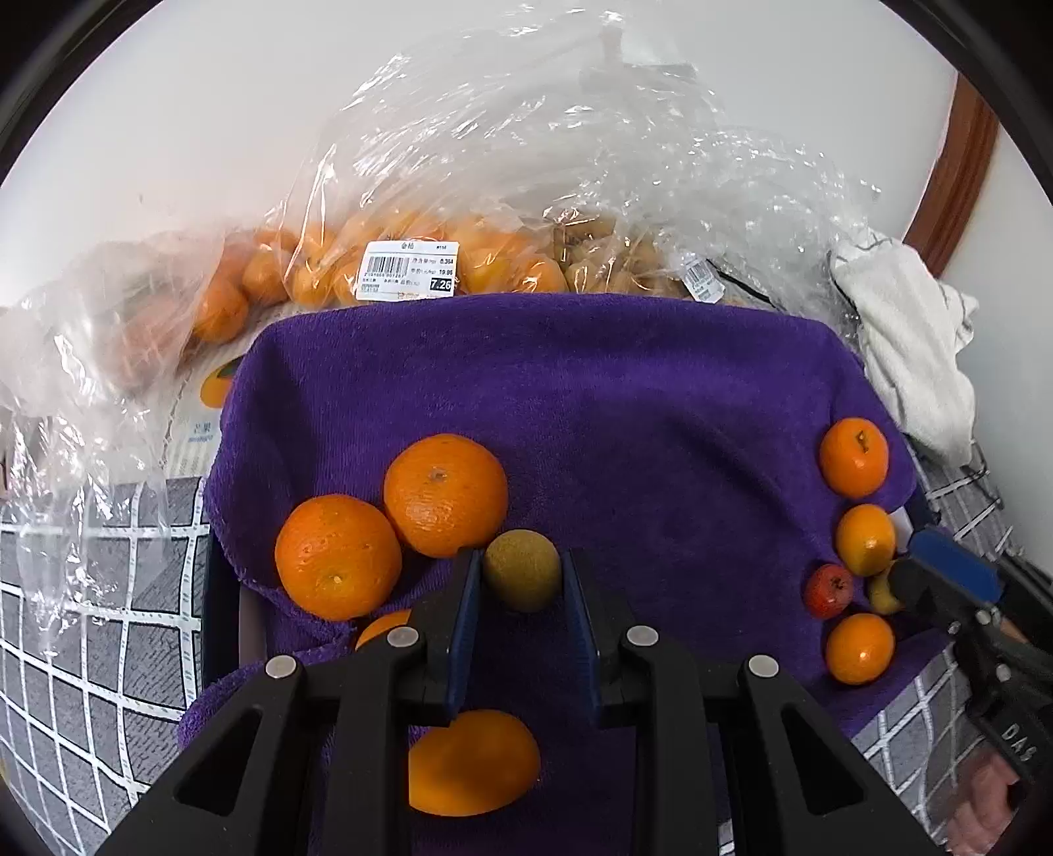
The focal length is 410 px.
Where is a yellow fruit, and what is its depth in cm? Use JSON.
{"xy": [520, 563], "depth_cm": 11.7}
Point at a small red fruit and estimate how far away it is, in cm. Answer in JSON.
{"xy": [828, 592], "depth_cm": 12.4}
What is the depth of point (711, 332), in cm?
19.1
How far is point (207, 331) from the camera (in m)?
0.177
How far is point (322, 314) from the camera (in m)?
0.155
